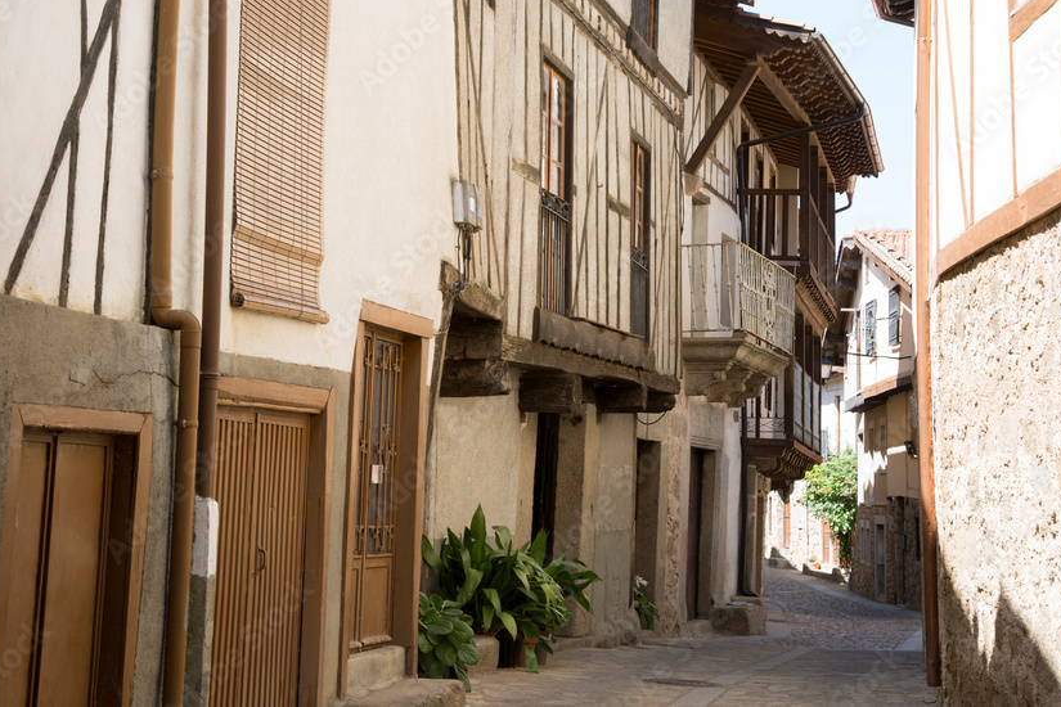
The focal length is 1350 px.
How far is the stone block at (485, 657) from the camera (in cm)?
953.1
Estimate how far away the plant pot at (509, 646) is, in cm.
991.4
